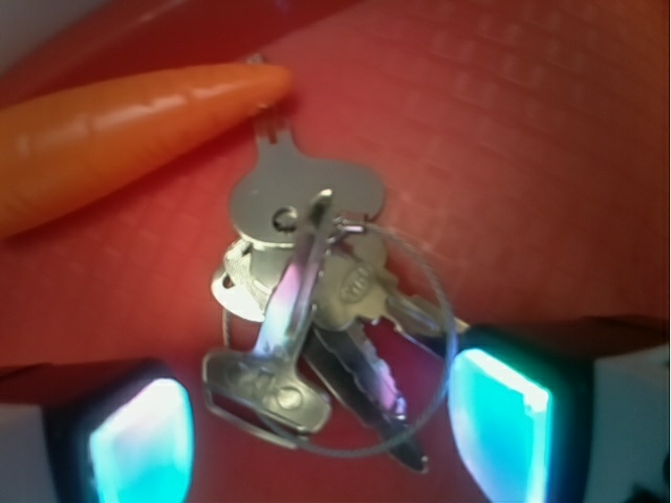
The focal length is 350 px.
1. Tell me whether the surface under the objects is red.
Yes, the surface under the objects is red.
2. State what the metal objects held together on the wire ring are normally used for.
They are keys, normally used for opening and closing locks.
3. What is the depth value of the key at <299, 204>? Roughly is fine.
8 cm
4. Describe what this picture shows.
A bunch of metal keys on a thin wire ring lies on a textured red surface beside an orange carrot, with the gripper's two fingertips, glowing cyan, at the lower edges.
